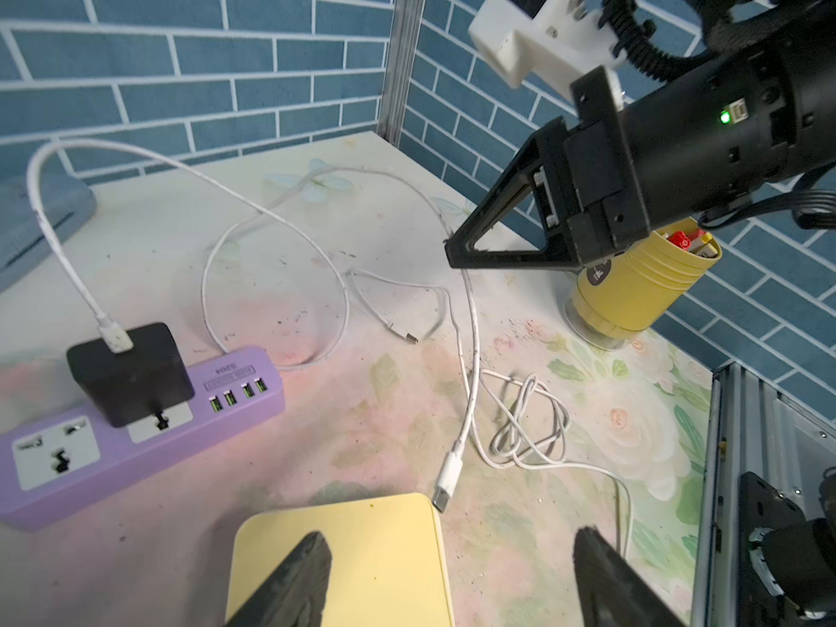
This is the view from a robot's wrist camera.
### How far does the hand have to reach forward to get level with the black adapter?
~4.3 inches

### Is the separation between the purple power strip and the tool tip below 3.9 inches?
no

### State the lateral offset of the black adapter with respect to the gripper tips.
7.3 inches to the left

